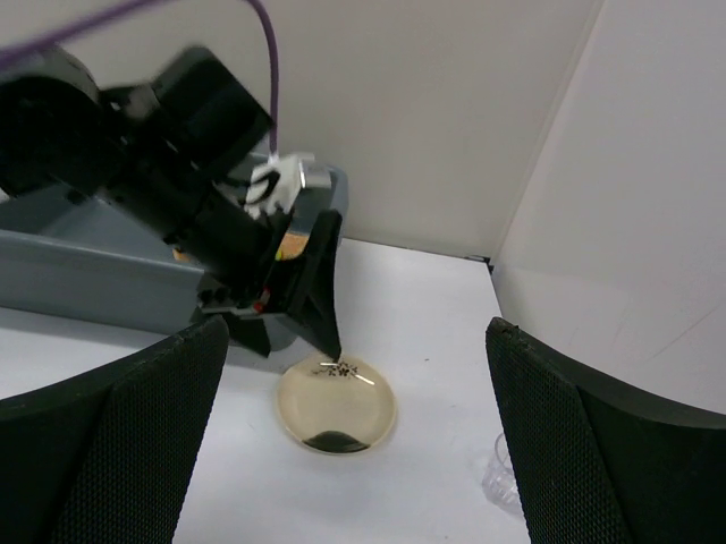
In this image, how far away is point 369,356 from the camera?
644mm

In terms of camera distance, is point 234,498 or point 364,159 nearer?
point 234,498

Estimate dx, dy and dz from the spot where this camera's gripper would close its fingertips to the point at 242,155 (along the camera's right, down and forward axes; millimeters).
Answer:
(-81, -94, 144)

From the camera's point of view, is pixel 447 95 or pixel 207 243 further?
pixel 447 95

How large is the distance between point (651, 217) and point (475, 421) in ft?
1.063

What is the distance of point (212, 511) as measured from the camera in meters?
0.437

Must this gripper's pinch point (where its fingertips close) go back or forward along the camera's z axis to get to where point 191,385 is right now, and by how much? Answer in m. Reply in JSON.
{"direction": "back", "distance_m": 0.029}

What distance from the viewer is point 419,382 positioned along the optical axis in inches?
24.43

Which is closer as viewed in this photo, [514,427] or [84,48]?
[514,427]

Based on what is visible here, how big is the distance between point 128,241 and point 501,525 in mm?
700

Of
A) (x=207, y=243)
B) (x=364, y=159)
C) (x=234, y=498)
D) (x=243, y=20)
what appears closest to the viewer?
(x=207, y=243)

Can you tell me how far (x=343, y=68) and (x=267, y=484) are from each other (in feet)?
2.028

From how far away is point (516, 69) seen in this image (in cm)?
71.5

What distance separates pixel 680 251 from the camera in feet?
1.404

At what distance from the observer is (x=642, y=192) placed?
0.498m

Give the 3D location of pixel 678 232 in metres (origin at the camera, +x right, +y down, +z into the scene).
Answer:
(0.301, -0.035, 0.434)

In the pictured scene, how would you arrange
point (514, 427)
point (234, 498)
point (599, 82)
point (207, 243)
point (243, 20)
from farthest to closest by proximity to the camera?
point (243, 20), point (599, 82), point (234, 498), point (207, 243), point (514, 427)

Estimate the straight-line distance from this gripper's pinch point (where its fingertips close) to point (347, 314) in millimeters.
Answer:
562

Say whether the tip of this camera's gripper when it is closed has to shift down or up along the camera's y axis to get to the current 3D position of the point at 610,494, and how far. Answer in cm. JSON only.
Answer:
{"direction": "down", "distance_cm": 1.7}

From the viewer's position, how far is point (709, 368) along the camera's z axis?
373 mm

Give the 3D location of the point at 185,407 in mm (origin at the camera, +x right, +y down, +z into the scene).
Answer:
(-49, 36, 116)

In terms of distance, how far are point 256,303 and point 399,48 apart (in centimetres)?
55.6

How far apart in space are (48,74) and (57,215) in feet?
2.122

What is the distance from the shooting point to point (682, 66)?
0.468 m

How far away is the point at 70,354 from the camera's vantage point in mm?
552

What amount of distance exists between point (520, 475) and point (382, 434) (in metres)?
0.443

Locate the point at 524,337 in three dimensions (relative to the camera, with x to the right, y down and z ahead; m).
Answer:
(0.041, 0.019, 0.121)
